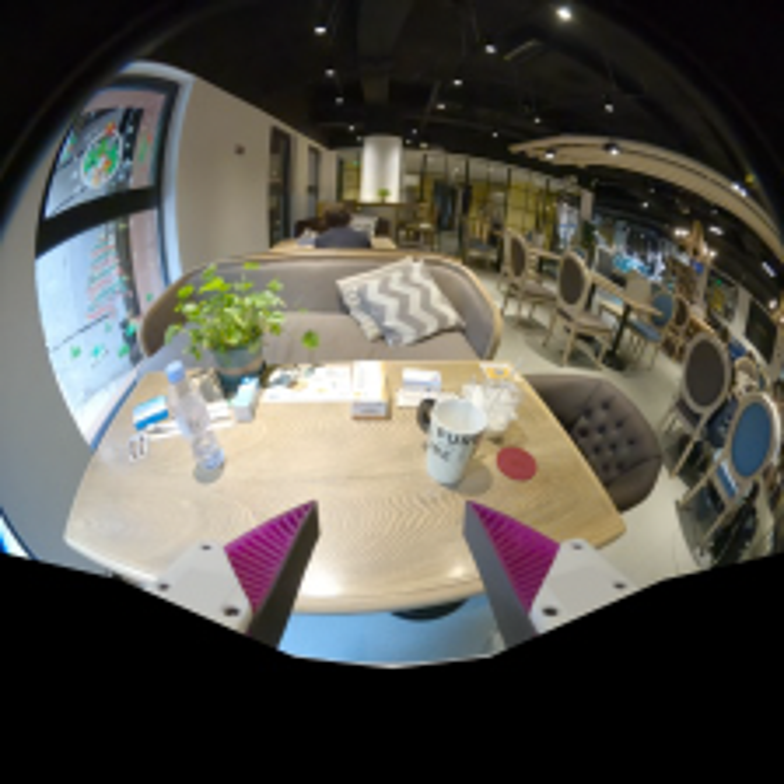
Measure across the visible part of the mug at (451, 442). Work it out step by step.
Actual span ≈ 13.8 cm
Edge pixels: (451, 400), (451, 481)
Apparent span = 481 − 400 = 81 px
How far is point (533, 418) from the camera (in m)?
0.690
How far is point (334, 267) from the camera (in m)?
1.536
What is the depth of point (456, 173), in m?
5.059
